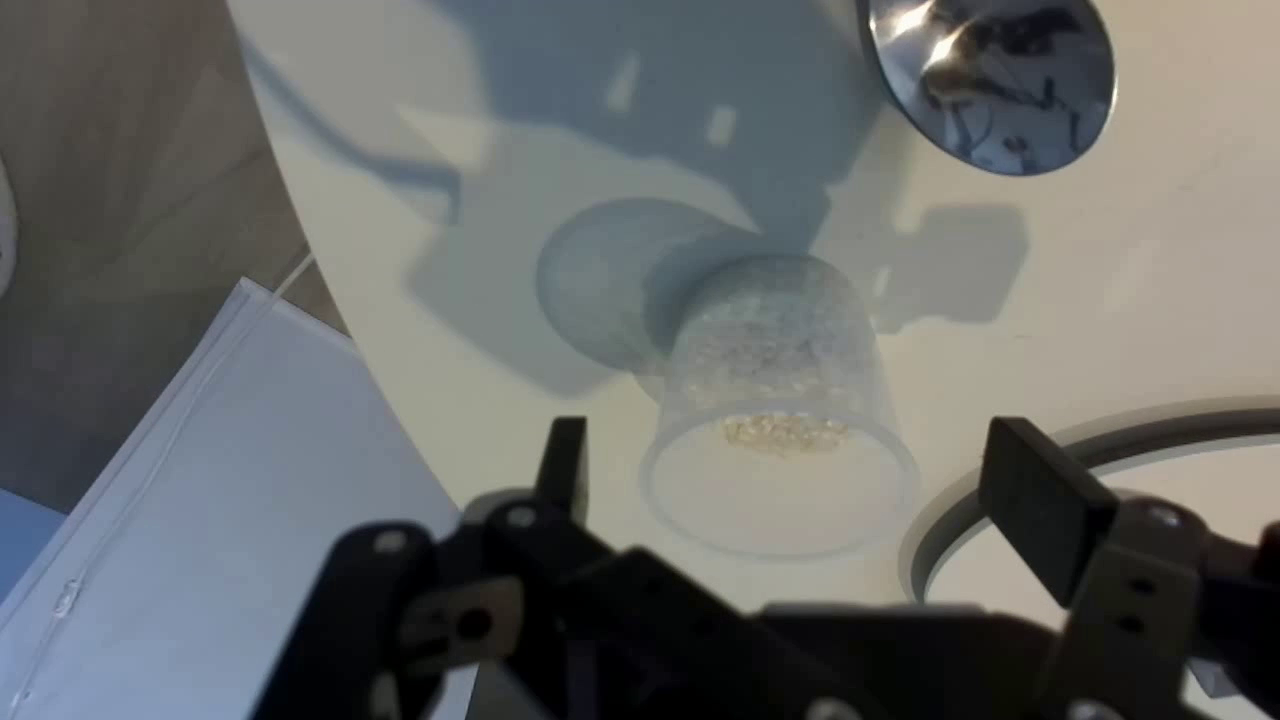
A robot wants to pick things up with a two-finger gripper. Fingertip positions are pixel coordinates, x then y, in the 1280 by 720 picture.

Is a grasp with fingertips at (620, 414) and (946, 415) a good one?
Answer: Yes

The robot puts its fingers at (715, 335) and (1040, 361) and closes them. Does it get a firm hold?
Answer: No

